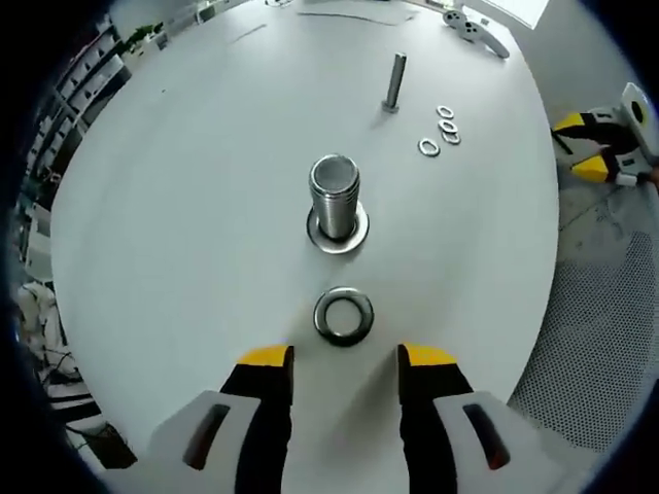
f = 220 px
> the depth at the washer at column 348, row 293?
0.132 m
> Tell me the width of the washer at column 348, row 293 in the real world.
0.037 m
